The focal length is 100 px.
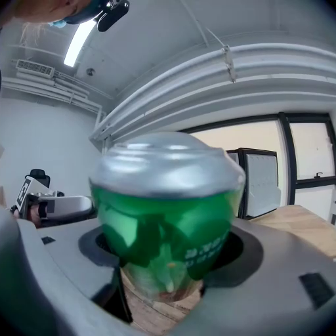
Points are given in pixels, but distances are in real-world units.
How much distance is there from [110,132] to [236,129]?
2.372m

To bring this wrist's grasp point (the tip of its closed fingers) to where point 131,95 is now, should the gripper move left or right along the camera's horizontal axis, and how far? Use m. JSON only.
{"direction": "left", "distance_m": 0.457}

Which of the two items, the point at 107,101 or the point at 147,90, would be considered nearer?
the point at 147,90

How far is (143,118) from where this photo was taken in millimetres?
1596

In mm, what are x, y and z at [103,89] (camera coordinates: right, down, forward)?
(-1764, -2115, 1973)

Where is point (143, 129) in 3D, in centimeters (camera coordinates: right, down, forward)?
(-45.1, -70.1, 171.3)

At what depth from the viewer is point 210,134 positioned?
133.7 centimetres

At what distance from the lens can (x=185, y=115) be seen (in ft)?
4.016

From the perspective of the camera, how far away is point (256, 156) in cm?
51.6

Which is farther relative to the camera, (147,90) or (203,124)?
(203,124)

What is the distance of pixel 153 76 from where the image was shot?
152.8 centimetres

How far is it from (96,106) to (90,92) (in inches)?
20.52

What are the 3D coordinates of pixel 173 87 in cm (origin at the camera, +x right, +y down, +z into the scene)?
(6.0, -89.7, 92.1)

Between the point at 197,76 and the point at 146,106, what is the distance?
2.468 feet

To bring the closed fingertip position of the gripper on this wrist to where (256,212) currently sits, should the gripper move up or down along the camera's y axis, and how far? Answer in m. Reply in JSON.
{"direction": "down", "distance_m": 0.233}

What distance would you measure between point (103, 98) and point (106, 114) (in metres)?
0.498

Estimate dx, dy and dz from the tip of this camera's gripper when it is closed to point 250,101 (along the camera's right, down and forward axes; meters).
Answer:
(0.903, -0.775, 0.652)

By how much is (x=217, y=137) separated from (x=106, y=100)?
303.3 centimetres

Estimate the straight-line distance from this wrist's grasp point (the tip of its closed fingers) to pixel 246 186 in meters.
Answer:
0.606

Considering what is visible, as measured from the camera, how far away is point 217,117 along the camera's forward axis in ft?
3.694

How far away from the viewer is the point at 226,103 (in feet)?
3.018

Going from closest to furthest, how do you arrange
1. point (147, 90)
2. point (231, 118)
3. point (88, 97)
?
point (147, 90)
point (231, 118)
point (88, 97)

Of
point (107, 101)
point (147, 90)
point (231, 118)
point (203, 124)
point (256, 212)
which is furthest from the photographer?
point (107, 101)

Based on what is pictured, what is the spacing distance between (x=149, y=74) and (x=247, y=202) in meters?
2.611

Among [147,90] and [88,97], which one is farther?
[88,97]

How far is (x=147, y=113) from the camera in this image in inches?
56.36

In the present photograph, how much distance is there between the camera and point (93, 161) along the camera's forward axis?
7.148 ft
